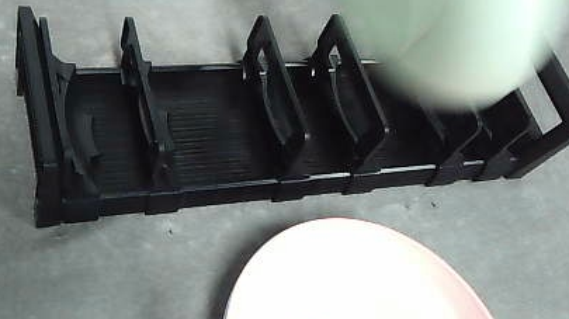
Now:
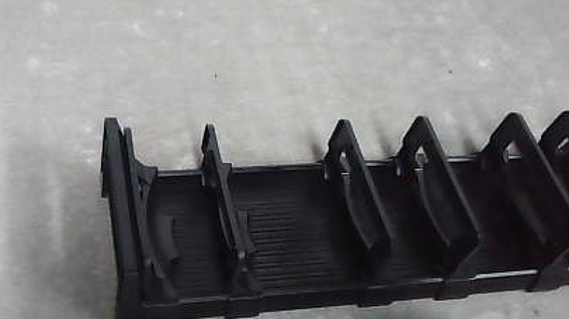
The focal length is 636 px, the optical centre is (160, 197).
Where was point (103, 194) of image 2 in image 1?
[19, 92]
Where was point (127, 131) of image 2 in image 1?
[42, 22]
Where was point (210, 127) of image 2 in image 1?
[129, 20]
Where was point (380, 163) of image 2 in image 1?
[296, 64]
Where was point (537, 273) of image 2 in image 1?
[435, 168]
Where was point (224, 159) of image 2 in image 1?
[144, 57]
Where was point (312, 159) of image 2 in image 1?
[231, 60]
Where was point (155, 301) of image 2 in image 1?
[75, 198]
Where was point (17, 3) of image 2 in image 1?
out of view
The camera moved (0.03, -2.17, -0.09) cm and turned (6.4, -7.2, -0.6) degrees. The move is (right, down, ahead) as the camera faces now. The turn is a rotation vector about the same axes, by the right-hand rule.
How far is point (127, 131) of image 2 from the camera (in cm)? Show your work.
Match in image 1: (42, 22)
Lens distortion: small
Corrected for the turn = (42, 22) rotated by (-6.4, 7.2, 0.6) degrees = (126, 98)
Parallax in y = 98 − 131 = -33 px
Pixels from centre = 98 − 197 = -99 px
Depth = (focal length × move down − pixels from centre × move ahead) ÷ parallax = (636 × (-2.17) − (-99) × (-0.09)) ÷ (-33) = (-1380.12 − 8.91) ÷ (-33) = -1389.03 ÷ (-33) = 42.1 cm
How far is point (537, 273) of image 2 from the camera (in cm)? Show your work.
Match in image 1: (435, 168)
Lens distortion: small
Corrected for the turn = (435, 168) rotated by (-6.4, 7.2, 0.6) degrees = (536, 243)
Parallax in y = 243 − 273 = -30 px
Pixels from centre = 243 − 197 = 46 px
Depth = (focal length × move down − pixels from centre × move ahead) ÷ parallax = (636 × (-2.17) − 46 × (-0.09)) ÷ (-30) = (-1380.12 − (-4.14)) ÷ (-30) = -1375.98 ÷ (-30) = 45.9 cm
